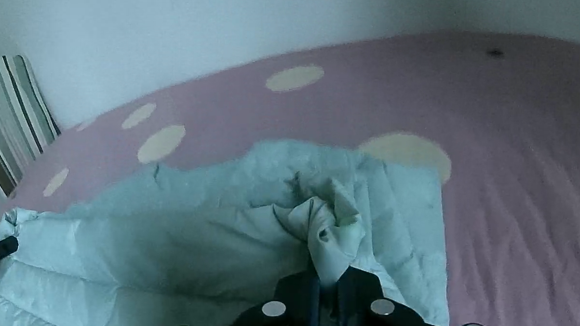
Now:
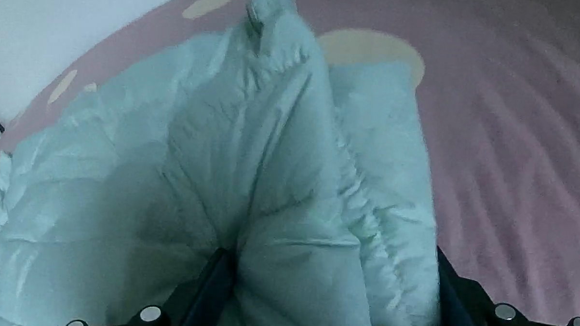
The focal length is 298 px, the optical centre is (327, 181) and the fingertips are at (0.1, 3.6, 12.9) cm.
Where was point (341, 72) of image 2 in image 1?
[396, 171]
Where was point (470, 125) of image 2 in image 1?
[474, 209]
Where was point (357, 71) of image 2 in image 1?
[407, 171]
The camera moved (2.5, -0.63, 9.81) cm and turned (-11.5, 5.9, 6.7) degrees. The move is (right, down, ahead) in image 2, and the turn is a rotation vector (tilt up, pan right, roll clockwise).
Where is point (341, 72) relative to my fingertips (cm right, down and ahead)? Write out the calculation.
Same point in image 1: (396, 171)
Lens distortion: too large to triangulate
Depth ≈ 14.6 cm
Right of the camera ≈ 0.7 cm
Down from the camera ≈ -5.6 cm
From the fingertips = (right, down, depth) - fingertips = (0.7, -5.6, 14.6) - (0.1, 3.6, 12.9) = (0.6, -9.2, 1.7) cm
Would closing now pinch that exact spot? no
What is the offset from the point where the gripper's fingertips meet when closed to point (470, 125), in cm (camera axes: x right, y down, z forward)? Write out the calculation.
Same point in image 1: (474, 209)
Lens distortion: too large to triangulate
Depth ≈ 13.6 cm
Right of the camera ≈ 7.2 cm
Down from the camera ≈ -2.8 cm
From the fingertips = (right, down, depth) - fingertips = (7.2, -2.8, 13.6) - (0.1, 3.6, 12.9) = (7.1, -6.4, 0.7) cm
Would closing now pinch that exact spot? no
